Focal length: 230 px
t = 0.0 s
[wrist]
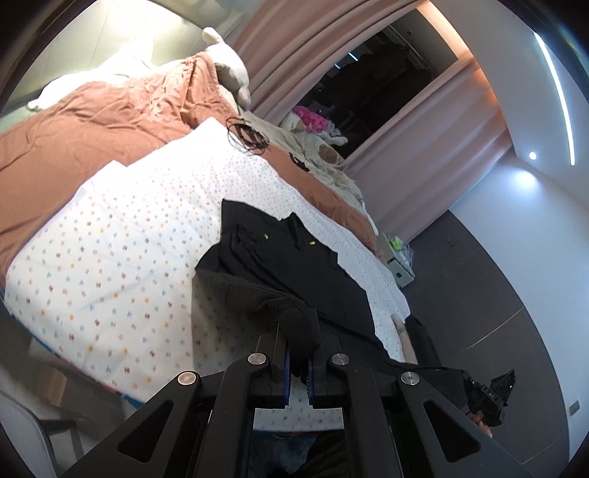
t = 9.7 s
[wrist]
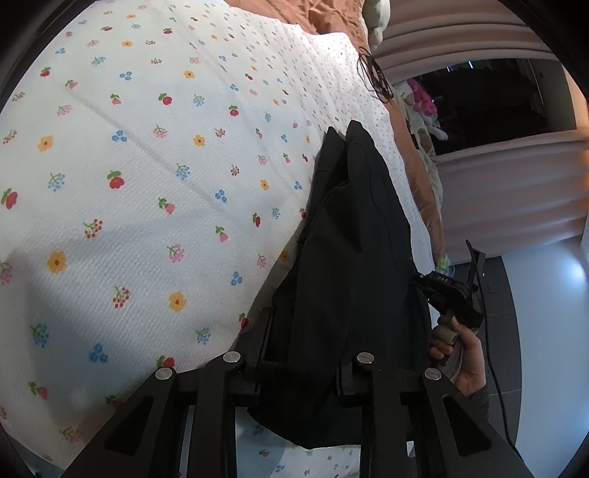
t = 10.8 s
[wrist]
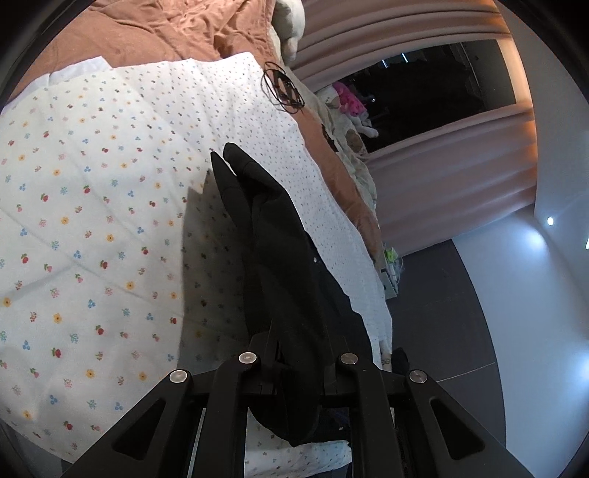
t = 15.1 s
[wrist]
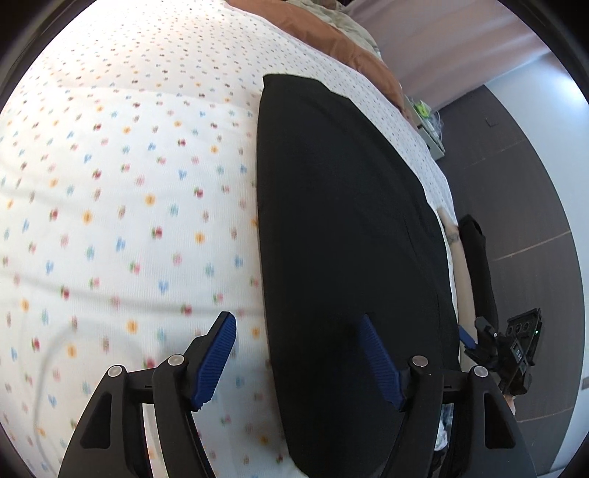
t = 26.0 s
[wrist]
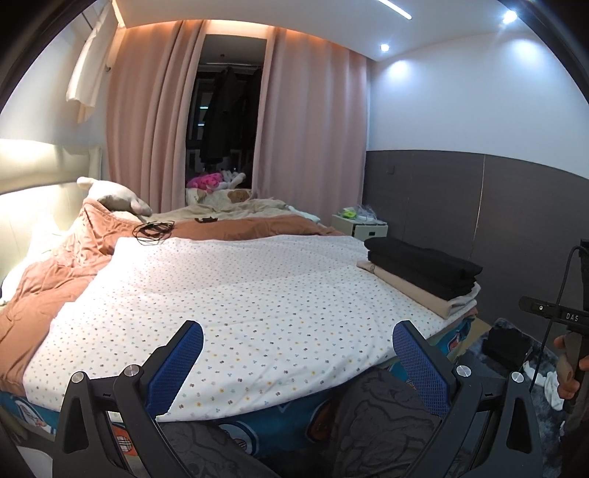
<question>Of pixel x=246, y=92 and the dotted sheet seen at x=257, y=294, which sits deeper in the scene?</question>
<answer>pixel x=246, y=92</answer>
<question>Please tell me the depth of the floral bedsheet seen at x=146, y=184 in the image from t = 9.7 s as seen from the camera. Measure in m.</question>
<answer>0.075</answer>
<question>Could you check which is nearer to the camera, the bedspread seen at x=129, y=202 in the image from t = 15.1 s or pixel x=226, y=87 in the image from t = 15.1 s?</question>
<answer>bedspread seen at x=129, y=202 in the image from t = 15.1 s</answer>
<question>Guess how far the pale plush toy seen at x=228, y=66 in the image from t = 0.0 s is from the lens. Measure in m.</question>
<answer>0.765</answer>
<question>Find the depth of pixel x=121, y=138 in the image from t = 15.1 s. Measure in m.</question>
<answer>0.122</answer>
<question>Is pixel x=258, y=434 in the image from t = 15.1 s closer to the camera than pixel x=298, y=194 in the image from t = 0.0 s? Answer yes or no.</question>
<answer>yes</answer>
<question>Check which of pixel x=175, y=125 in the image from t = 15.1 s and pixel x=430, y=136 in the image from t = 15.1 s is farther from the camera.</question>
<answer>pixel x=430, y=136 in the image from t = 15.1 s</answer>
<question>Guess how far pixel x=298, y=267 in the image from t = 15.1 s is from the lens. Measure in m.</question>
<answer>0.150</answer>
